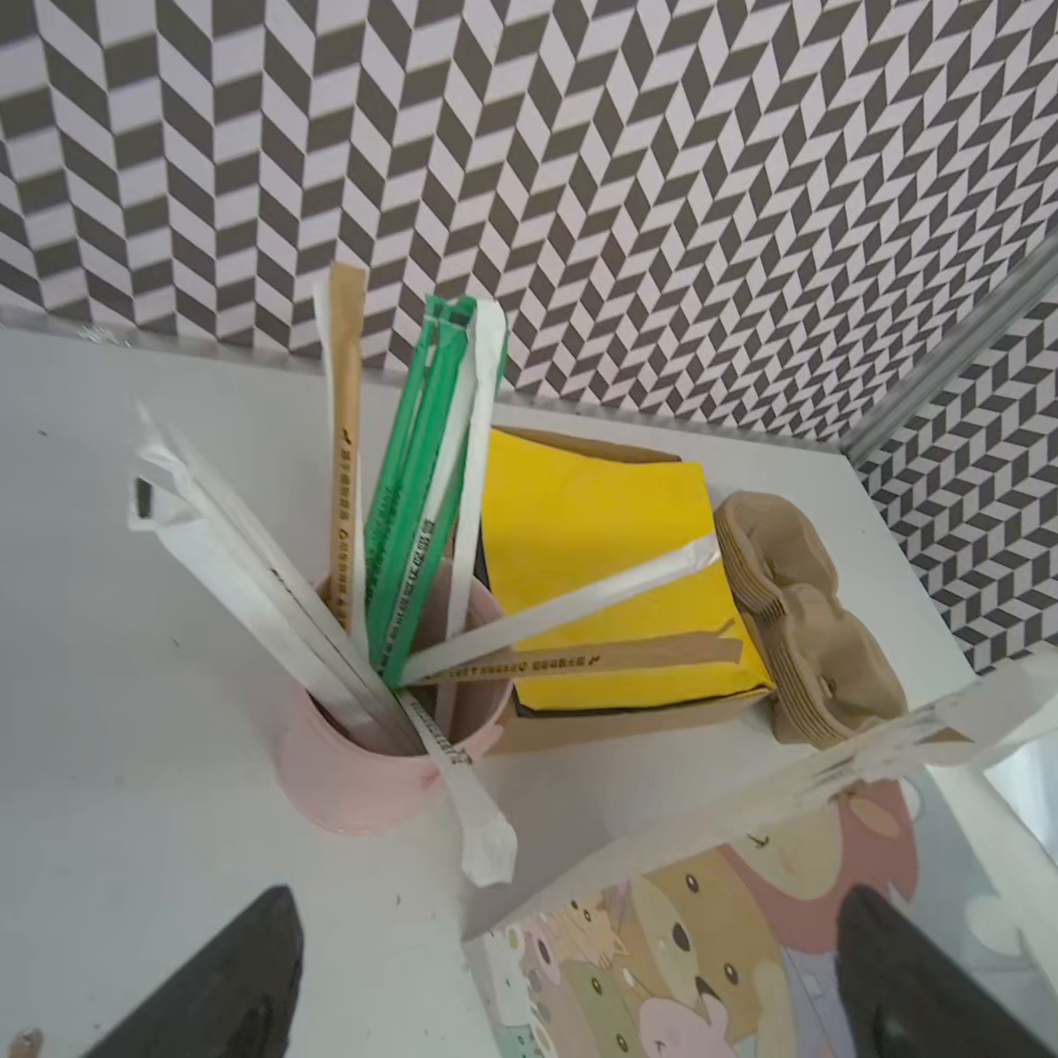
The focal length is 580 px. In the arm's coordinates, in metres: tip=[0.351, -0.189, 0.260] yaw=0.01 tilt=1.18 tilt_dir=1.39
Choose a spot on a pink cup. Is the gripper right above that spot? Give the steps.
Pink cup: pixel (353, 791)
Where the gripper would land: (331, 1026)
Error right in the picture ≈ -0.014 m (measured in the arm's xy plane; from this camera angle, the point appears right of the landing spot)
Error up in the picture ≈ 0.078 m
Picture right, in the arm's axes = (cos(yaw), sin(yaw)) = (cos(0.01), sin(0.01)) = (1.000, 0.010)
Picture up, in the arm's axes = (-sin(yaw), cos(yaw)) = (-0.010, 1.000)
Move = error right · picture right + error up · picture up = -0.014 · (1.000, 0.010) + 0.078 · (-0.010, 1.000) = (-0.015, 0.078) m
New position = tip + move = (0.351, -0.189) + (-0.015, 0.078) = (0.336, -0.111) m
Distance to move = √((-0.015)² + 0.078²) = 0.079 m
Lined up (within 0.02 m)? 0.079 ≥ 0.02, so no
